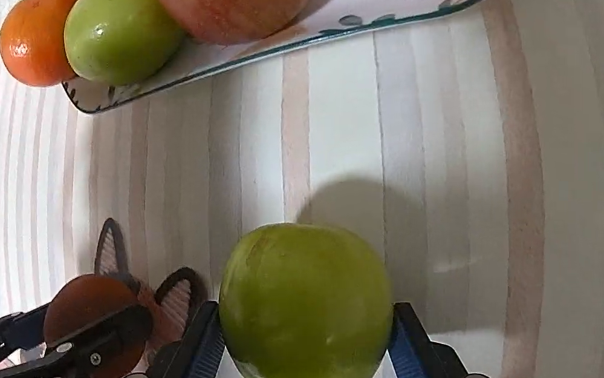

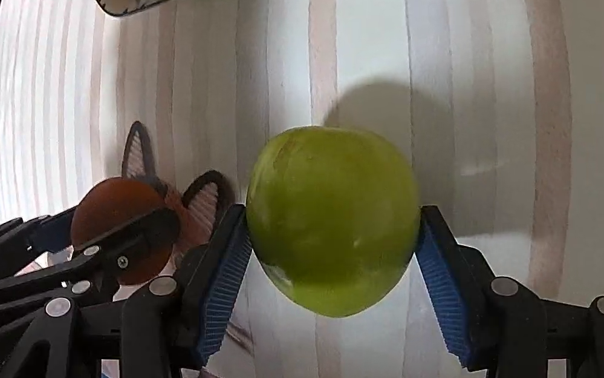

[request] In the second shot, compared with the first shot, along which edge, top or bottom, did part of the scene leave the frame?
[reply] top
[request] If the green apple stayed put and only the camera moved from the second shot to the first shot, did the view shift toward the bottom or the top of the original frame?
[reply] the top
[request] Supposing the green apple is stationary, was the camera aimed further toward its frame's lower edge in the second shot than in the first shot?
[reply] yes
